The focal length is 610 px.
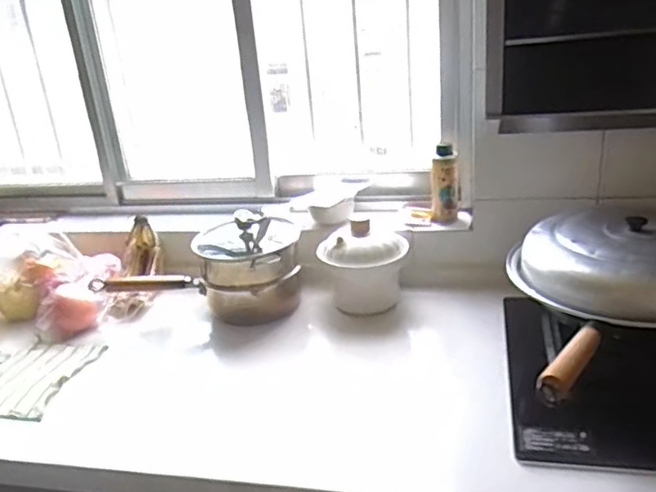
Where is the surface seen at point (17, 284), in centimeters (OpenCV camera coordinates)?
(-67.6, 8.3, 132.9)

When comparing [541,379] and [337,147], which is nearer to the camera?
[541,379]

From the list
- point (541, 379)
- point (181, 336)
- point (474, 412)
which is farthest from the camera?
point (181, 336)

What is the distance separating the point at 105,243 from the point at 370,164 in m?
0.716

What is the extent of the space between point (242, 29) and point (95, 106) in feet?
1.411

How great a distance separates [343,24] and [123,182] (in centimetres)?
68.8

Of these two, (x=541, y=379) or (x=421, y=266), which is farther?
(x=421, y=266)

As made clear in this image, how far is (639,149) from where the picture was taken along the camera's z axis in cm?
113.0

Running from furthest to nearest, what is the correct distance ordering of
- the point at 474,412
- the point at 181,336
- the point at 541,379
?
the point at 181,336 → the point at 474,412 → the point at 541,379

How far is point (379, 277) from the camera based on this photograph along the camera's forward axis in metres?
1.235

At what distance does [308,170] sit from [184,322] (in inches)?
18.53

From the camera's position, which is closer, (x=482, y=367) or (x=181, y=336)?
(x=482, y=367)

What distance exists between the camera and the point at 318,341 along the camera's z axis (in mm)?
1274

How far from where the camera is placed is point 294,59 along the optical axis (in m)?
1.416

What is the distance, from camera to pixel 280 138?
1.447m

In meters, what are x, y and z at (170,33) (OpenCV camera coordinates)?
(-0.444, -0.598, 1.719)

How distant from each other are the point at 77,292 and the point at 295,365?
0.475 meters

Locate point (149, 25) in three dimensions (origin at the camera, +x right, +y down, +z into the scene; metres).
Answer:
(-0.482, -0.595, 1.646)

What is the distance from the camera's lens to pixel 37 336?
1.264 meters

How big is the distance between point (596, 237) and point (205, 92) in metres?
1.302

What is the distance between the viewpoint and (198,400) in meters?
1.248

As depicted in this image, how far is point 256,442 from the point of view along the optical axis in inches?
49.09

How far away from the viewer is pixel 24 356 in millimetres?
1194
